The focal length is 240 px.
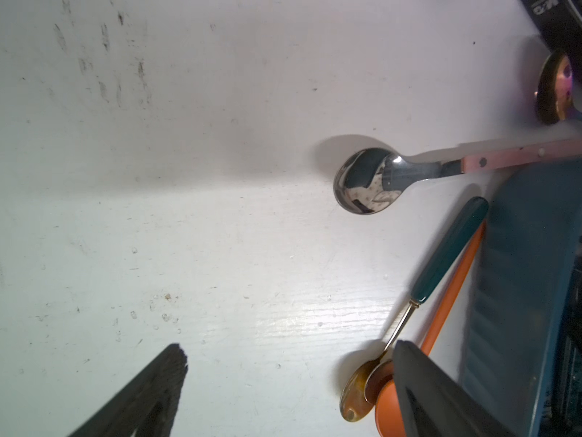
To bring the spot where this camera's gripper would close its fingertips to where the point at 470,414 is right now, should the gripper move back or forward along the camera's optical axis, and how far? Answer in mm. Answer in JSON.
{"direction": "back", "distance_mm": 35}

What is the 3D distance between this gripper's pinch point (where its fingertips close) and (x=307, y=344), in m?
0.106

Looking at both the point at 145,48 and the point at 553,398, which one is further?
the point at 553,398

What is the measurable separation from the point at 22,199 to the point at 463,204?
30.2cm

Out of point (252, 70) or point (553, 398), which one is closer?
point (252, 70)

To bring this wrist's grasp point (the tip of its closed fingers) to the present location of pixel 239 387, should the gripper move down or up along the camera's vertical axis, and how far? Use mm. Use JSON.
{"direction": "down", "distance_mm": 75}

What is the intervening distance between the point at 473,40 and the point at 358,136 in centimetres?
9.7

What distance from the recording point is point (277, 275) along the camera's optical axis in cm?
18.0

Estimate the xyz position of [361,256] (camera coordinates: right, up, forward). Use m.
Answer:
(0.053, -0.026, 0.182)

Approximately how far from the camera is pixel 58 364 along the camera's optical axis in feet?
0.588

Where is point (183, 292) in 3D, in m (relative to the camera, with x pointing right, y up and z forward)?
(-0.077, -0.050, 0.177)

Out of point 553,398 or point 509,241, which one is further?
point 553,398

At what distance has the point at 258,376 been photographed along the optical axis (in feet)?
0.635

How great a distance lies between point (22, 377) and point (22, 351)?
0.063ft

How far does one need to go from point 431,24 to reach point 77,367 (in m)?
0.332

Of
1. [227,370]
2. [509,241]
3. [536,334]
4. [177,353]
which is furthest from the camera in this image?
[227,370]

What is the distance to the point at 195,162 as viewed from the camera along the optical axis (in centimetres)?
16.2

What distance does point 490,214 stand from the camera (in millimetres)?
178

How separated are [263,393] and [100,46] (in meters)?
0.251

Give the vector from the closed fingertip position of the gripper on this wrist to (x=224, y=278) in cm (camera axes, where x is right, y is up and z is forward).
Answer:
(-4.9, 0.9, 8.1)

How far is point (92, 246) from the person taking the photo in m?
0.167

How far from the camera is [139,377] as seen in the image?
3.02 inches

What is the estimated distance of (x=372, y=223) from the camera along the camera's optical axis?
0.584 ft

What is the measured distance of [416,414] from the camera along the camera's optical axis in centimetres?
8.4

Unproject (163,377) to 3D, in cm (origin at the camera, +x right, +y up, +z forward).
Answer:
(-4.2, -4.9, 8.1)

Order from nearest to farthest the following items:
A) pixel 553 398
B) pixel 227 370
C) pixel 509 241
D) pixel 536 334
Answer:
pixel 536 334
pixel 509 241
pixel 227 370
pixel 553 398
